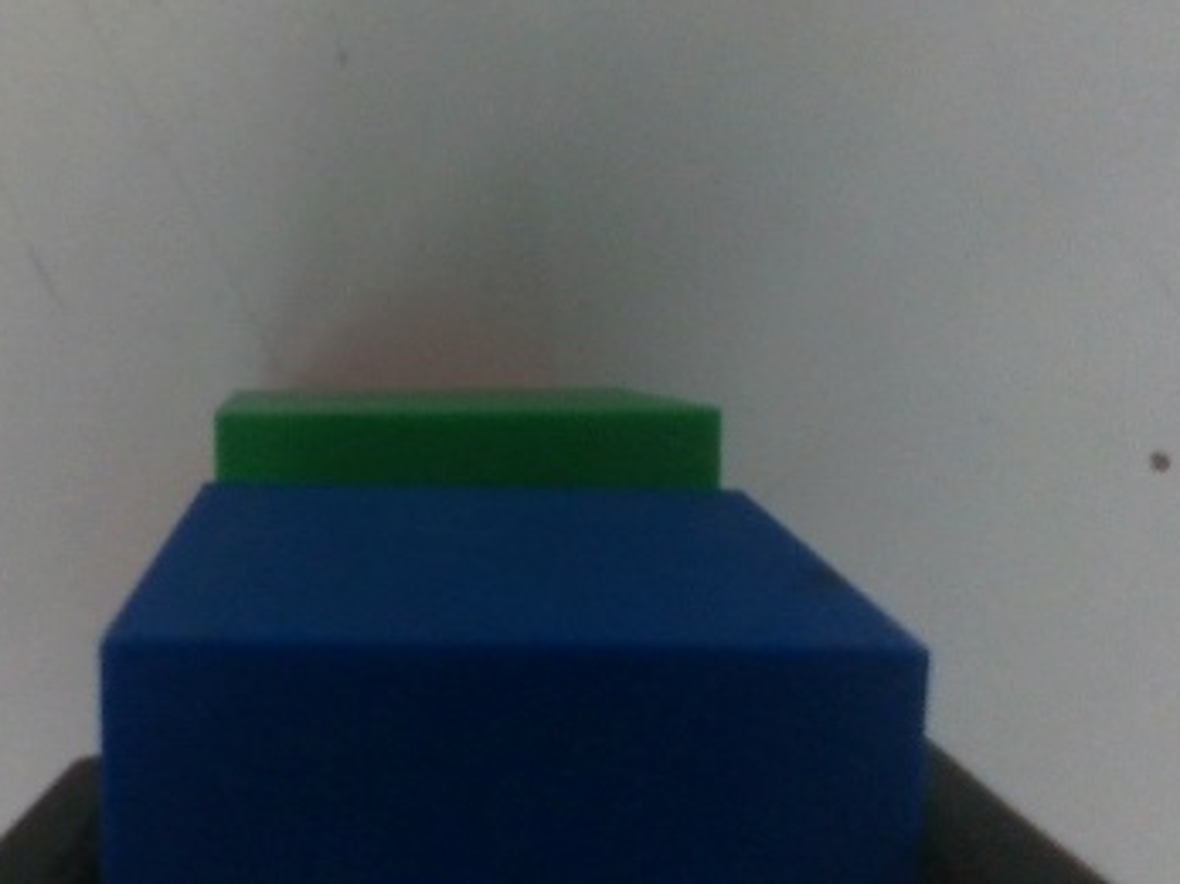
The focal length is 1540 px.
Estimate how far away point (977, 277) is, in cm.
24.7
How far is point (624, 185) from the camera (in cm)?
24.4
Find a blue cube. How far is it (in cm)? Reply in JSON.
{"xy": [511, 770], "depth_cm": 11.3}
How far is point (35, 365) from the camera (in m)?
0.241
